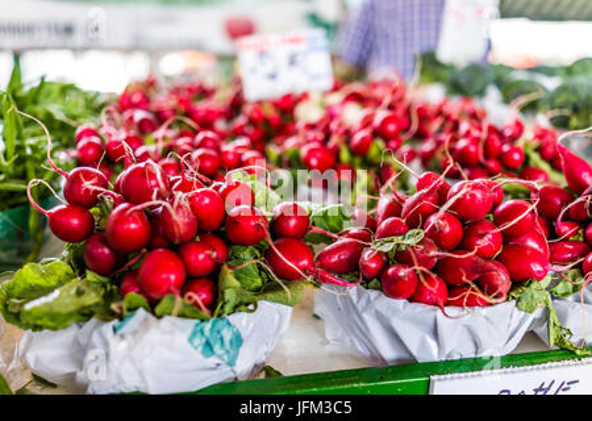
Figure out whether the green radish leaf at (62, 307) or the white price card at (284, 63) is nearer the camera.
green radish leaf
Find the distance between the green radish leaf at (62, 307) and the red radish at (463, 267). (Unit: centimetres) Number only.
31
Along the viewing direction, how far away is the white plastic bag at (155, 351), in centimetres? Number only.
57
